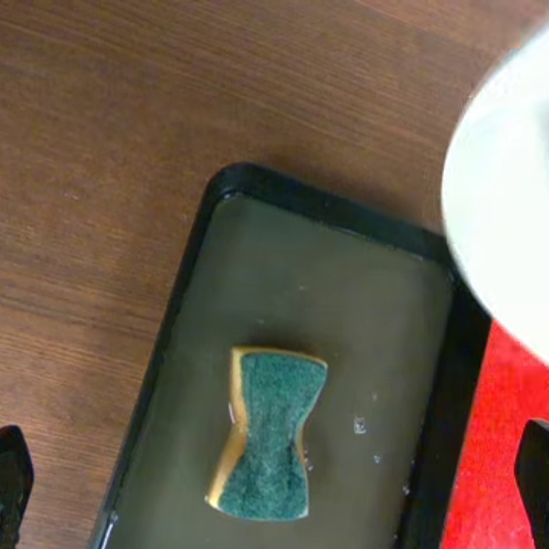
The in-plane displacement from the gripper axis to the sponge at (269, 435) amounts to 0.4 cm left and 12.9 cm down.
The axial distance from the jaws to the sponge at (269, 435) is 13.8 cm.
